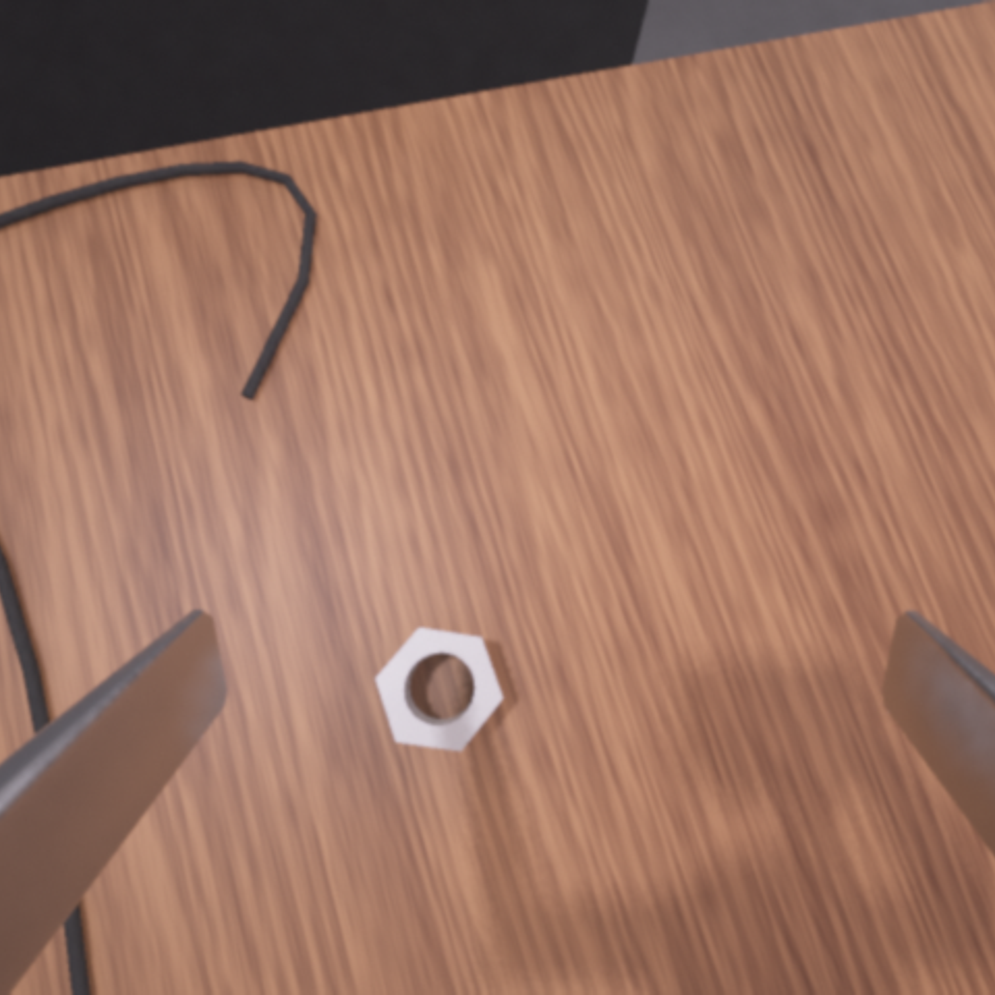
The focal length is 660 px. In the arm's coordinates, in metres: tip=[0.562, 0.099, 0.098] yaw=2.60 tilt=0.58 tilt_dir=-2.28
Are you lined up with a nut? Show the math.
Nut: at (415, 724)
Spot straight below the gripper: (516, 652)
Offset right in the picture ≈ -0.030 m
Offset up in the picture ≈ -0.020 m
Picture right, in the arm's axes = (cos(yaw), sin(yaw)) = (cos(2.60), sin(2.60)) = (-0.857, 0.516)
Picture up, in the arm's axes = (-sin(yaw), cos(yaw)) = (-0.516, -0.857)
Move = offset right · picture right + offset up · picture up = -0.030 · (-0.857, 0.516) + (-0.020) · (-0.516, -0.857) = (0.036, 0.002) m
Target = tip + move = (0.562, 0.099) + (0.036, 0.002) = (0.598, 0.101) m
Length of the move = √(0.036² + 0.002²) = 0.036 m
Lined up (within 0.02 m)? 0.036 ≥ 0.02, so no
